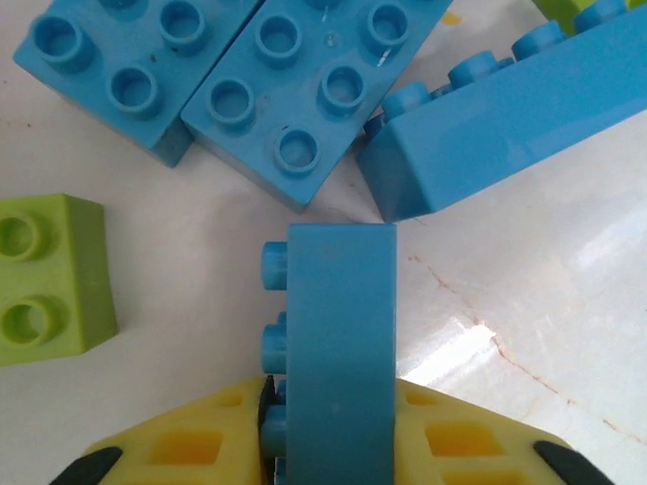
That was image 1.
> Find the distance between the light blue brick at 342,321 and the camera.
The depth at the light blue brick at 342,321 is 0.071 m.
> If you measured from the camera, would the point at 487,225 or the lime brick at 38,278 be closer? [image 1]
Between the point at 487,225 and the lime brick at 38,278, the one that comes first in depth is the lime brick at 38,278.
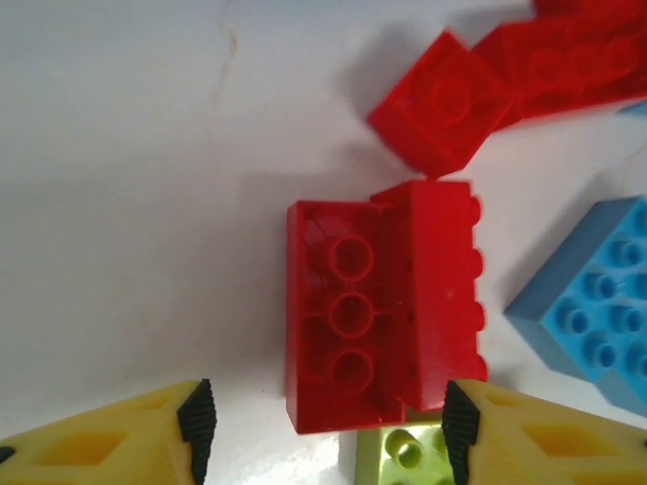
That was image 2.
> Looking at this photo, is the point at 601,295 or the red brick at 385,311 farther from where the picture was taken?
Seen from the camera, of the point at 601,295 and the red brick at 385,311 the further one is the point at 601,295.
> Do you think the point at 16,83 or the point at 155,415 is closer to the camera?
Depth-wise, of the point at 16,83 and the point at 155,415, the nearer is the point at 155,415.
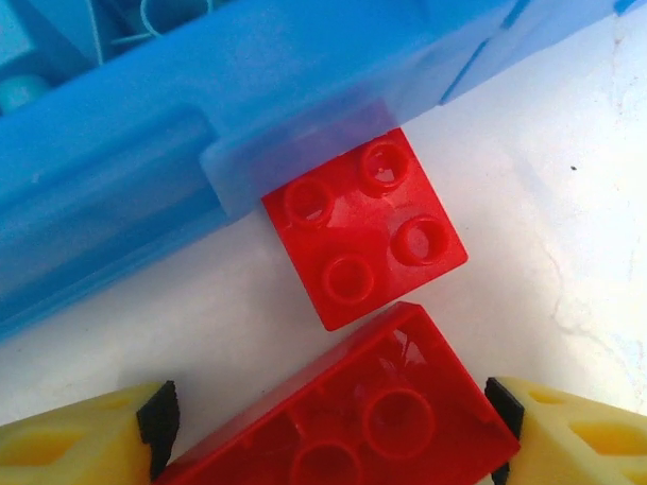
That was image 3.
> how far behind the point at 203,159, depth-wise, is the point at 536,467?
The difference in camera distance, the point at 536,467 minus the point at 203,159, is 0.022 m.
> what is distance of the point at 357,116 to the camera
The distance from the camera to the point at 357,116 comes out to 0.062 m.
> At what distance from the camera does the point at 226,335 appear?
From the lens, the point at 226,335 is about 0.094 m away.
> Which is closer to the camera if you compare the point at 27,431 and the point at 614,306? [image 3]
Out of the point at 27,431 and the point at 614,306, closest to the camera is the point at 27,431.
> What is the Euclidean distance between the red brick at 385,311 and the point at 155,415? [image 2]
distance from the red brick at 385,311 to the point at 155,415 is roughly 0.066 m
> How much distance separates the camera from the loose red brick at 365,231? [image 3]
The range from the camera to the loose red brick at 365,231 is 0.078 m.
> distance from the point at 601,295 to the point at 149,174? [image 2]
The 3D distance between the point at 601,295 and the point at 149,174 comes to 0.152 m.
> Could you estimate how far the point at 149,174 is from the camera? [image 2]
The point at 149,174 is at a depth of 0.124 m.
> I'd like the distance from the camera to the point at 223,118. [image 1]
In camera coordinates, the point at 223,118 has a depth of 0.079 m.
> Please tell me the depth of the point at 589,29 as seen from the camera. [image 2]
The point at 589,29 has a depth from the camera of 0.142 m.
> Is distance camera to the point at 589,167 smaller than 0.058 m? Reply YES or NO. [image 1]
NO
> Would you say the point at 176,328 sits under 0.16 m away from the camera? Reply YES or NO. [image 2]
YES
